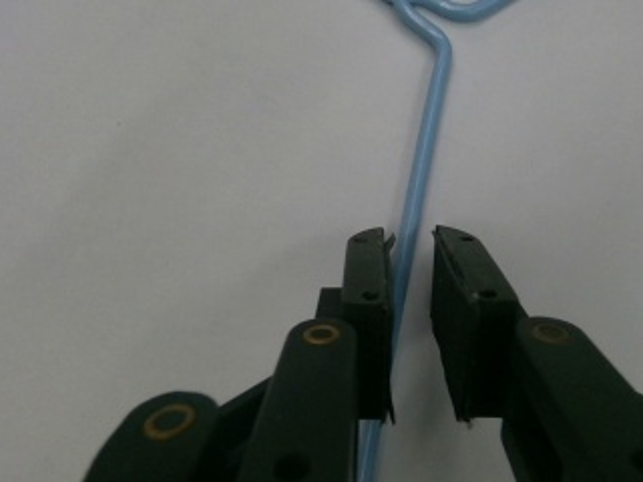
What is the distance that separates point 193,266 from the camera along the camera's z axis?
114mm

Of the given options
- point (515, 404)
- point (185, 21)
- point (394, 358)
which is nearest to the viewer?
point (515, 404)

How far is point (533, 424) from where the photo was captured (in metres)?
0.058

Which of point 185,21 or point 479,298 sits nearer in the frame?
point 479,298

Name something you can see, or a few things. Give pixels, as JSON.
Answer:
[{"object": "wire", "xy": [431, 121]}]

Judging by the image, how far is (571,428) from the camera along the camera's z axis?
4.6cm

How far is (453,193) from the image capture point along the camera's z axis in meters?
0.108

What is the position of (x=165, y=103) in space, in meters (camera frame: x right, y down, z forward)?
(-0.042, -0.037, 0.122)

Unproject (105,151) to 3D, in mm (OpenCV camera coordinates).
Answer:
(-58, -24, 122)

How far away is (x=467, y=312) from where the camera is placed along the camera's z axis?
6.9cm

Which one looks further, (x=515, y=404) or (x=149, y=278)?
(x=149, y=278)

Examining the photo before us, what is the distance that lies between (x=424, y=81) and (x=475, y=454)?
9.4 centimetres

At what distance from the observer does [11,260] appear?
0.396 ft

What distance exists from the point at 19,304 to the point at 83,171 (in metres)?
0.038

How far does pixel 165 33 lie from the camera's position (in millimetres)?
126

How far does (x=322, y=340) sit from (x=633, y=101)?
0.345ft

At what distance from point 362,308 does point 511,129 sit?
72 mm

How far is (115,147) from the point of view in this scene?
0.400ft
